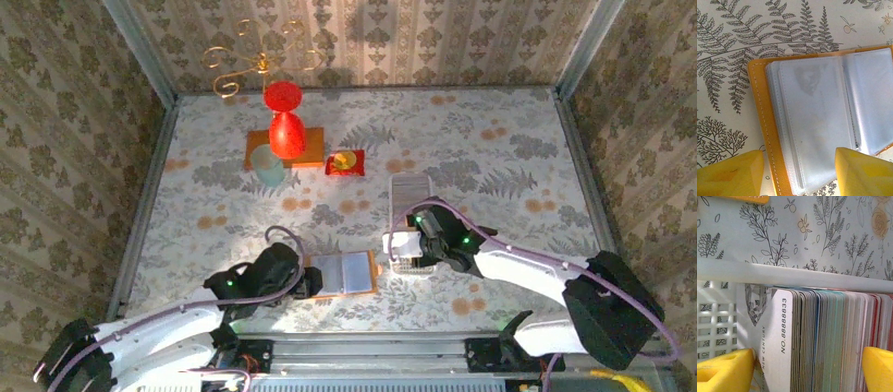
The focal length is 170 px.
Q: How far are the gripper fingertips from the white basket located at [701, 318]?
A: 6.6 centimetres
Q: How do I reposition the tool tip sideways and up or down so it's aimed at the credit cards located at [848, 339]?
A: 2.1 centimetres to the right / 1.2 centimetres up
